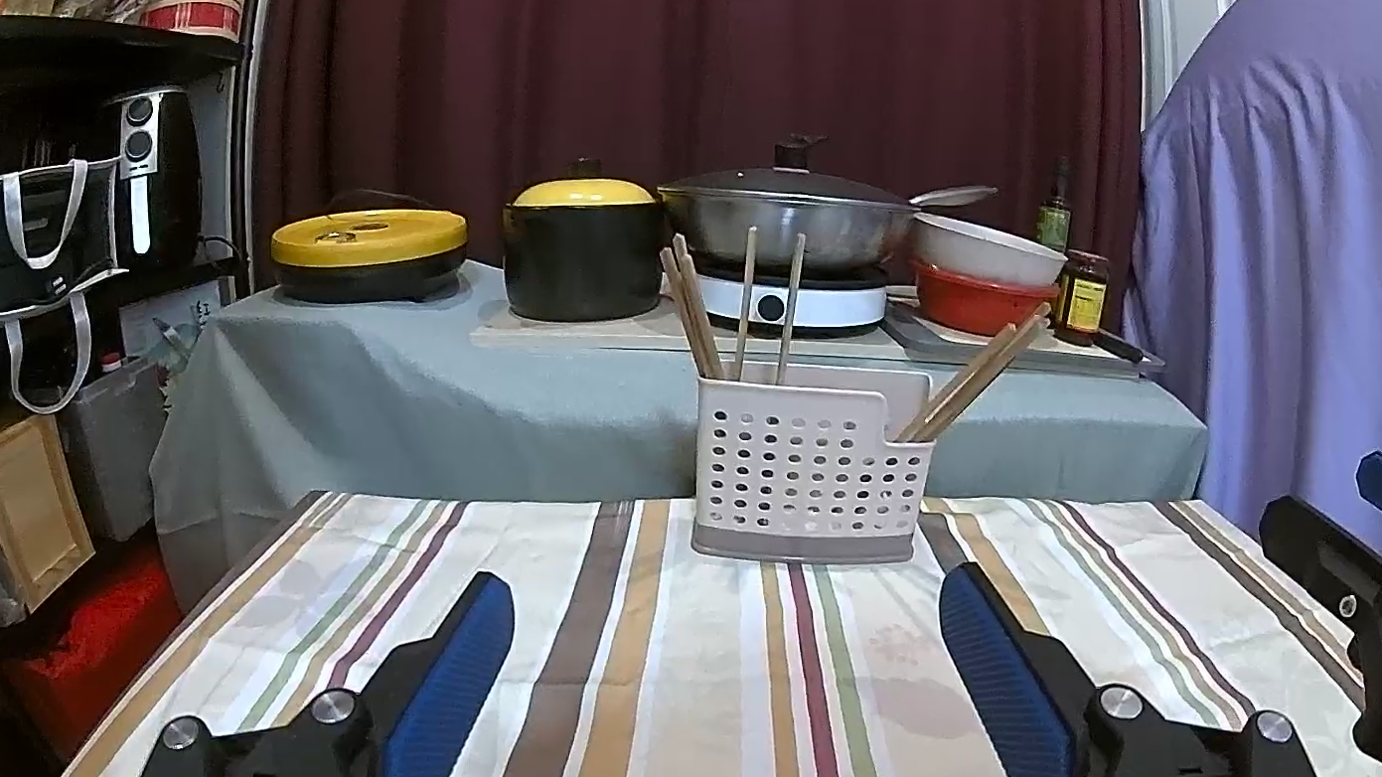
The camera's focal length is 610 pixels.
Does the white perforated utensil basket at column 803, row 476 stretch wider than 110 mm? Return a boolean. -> true
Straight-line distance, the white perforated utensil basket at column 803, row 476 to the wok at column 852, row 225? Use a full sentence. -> The direct distance between the white perforated utensil basket at column 803, row 476 and the wok at column 852, row 225 works out to 0.312 m.
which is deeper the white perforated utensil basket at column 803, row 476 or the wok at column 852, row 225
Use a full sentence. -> Seen from the camera, of the white perforated utensil basket at column 803, row 476 and the wok at column 852, row 225 the further one is the wok.
